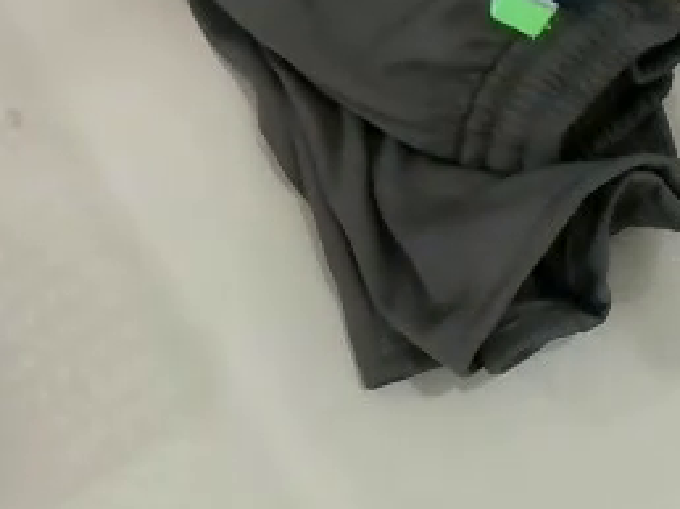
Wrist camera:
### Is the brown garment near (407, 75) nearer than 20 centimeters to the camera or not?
No

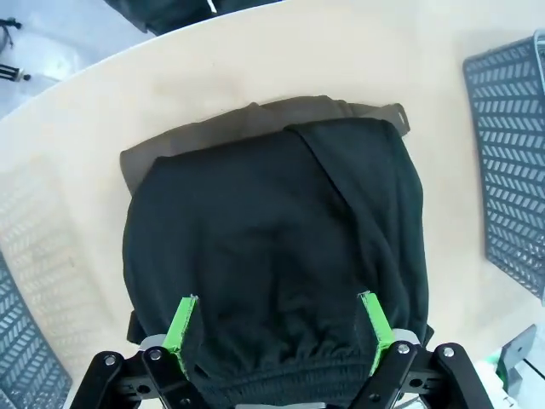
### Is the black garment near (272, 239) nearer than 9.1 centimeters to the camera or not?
No

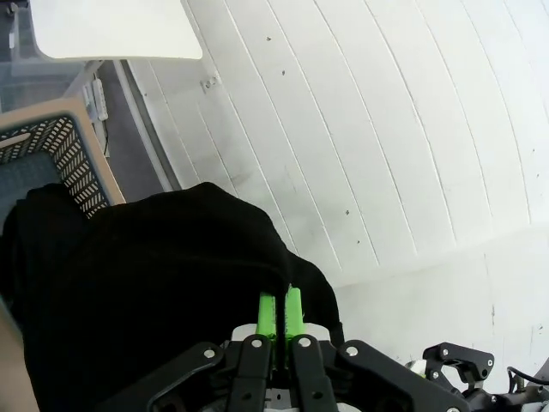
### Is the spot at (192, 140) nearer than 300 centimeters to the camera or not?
Yes

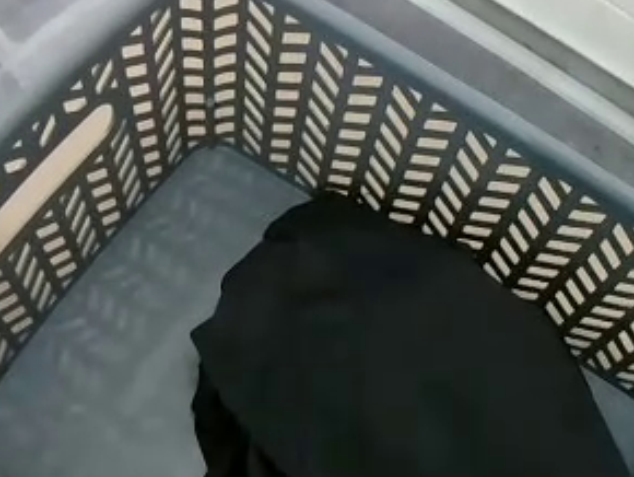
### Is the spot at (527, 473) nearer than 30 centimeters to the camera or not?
Yes

